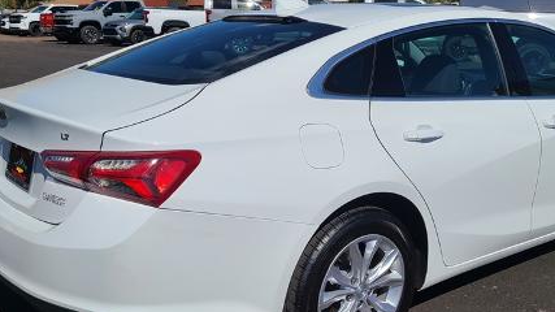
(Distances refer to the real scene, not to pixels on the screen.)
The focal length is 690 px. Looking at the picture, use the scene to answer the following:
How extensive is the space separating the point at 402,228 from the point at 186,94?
1175mm

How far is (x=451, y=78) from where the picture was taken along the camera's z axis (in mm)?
3570

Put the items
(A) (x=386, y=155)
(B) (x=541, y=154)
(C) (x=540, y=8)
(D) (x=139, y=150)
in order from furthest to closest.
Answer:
(C) (x=540, y=8) > (B) (x=541, y=154) > (A) (x=386, y=155) > (D) (x=139, y=150)

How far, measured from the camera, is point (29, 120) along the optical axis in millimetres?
2975

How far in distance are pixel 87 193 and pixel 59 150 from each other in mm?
249

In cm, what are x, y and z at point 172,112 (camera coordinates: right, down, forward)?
(-40, -17, 271)

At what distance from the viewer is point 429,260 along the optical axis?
3.38 m

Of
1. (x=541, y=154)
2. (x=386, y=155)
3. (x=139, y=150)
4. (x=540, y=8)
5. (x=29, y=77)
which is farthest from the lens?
(x=540, y=8)

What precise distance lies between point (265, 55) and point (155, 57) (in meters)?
0.78

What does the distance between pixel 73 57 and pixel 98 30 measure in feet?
34.6

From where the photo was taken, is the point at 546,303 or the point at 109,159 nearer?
the point at 109,159

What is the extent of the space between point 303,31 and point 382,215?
0.99 meters

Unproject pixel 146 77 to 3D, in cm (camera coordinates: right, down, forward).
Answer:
(-60, -36, 327)

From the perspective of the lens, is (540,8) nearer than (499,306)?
No

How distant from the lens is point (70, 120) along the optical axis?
2761 mm

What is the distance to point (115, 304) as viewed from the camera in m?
2.57

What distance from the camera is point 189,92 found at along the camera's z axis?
9.35 ft

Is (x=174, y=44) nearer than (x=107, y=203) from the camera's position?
No

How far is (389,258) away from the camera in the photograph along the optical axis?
3187 millimetres

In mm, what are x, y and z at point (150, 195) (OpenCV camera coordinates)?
(-457, 144, 2535)

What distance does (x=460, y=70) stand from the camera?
363 cm

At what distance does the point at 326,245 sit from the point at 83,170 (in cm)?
100

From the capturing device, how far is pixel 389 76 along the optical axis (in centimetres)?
326
